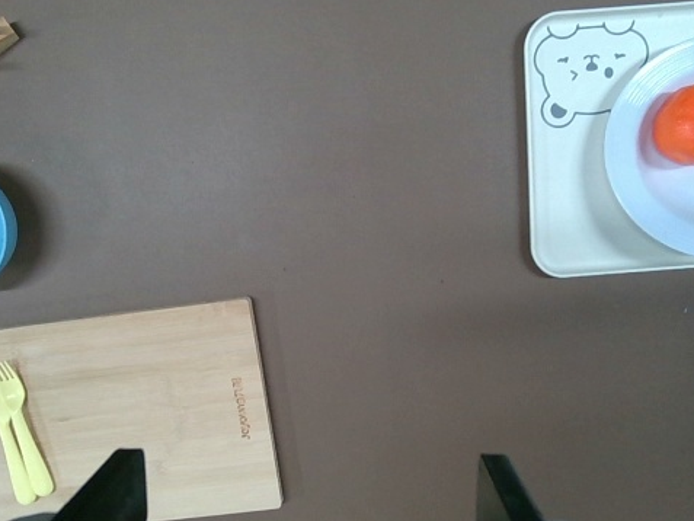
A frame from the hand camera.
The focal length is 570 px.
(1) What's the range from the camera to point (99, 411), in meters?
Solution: approx. 0.60 m
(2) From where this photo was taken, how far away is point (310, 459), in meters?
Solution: approx. 0.62 m
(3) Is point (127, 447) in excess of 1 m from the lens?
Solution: no
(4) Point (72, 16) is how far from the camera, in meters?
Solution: approx. 0.57 m
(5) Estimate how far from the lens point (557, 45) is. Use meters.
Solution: approx. 0.57 m
